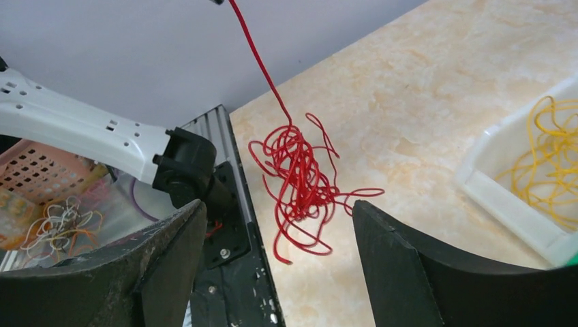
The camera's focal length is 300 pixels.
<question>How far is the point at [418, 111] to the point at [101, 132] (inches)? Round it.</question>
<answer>The point at [101, 132] lies at a distance from the point at [418, 111] of about 17in.</answer>
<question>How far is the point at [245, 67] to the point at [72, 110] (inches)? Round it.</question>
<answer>The point at [72, 110] lies at a distance from the point at [245, 67] of about 15in.</answer>
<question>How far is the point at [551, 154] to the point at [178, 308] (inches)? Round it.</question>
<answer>The point at [178, 308] lies at a distance from the point at [551, 154] of about 16in.</answer>
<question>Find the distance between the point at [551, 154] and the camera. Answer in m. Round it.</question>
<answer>Relative to the camera, the point at [551, 154] sits at a depth of 0.33m.</answer>
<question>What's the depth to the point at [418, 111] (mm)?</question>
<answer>The distance between the lens and the point at [418, 111] is 451mm.</answer>
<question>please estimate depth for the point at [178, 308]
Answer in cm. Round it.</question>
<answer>The estimated depth of the point at [178, 308] from the camera is 11cm.</answer>
